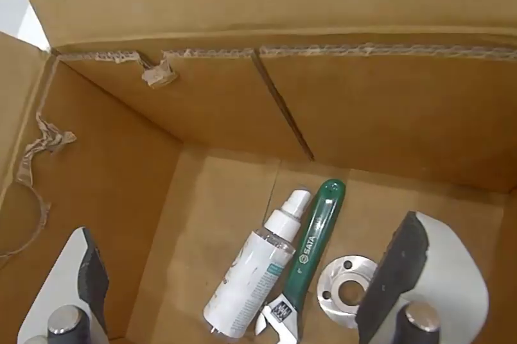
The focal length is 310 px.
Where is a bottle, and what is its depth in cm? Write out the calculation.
Location: (265, 253)
Edge pixels: (217, 333), (305, 189)
Size in the image = √((305 − 217)² + (333 − 189)²) = 169 px
Physical size ≈ 13.7 cm
Depth = focal length × physical size / size in the image = 310 × 13.7 / 169 = 25.1 cm
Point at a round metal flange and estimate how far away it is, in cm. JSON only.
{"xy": [350, 267], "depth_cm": 24.1}
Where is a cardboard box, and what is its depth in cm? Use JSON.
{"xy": [462, 58], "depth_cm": 11.0}
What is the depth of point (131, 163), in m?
0.293
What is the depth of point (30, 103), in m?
0.219
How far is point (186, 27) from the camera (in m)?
0.154
